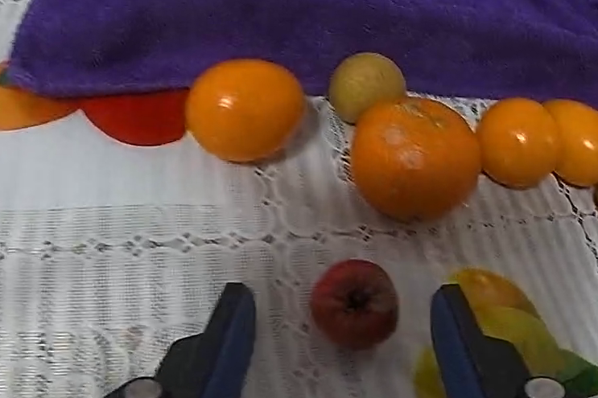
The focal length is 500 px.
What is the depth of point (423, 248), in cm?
15.6
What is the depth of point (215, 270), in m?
0.131
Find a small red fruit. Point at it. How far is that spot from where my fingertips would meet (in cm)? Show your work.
Where the fingertips would meet: pixel (341, 299), depth ≈ 13.1 cm
Small red fruit: pixel (355, 302), depth ≈ 11.8 cm
Ahead = object depth - fingertip depth = 11.8 - 13.1 = -1.3 cm
Right of the fingertips ≈ 0.3 cm
Down from the fingertips ≈ -0.2 cm
Total distance = √(ahead² + right² + down²) = √((-1.3)² + 0.3² + (-0.2)²) = 1.3 cm
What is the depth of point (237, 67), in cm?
14.4
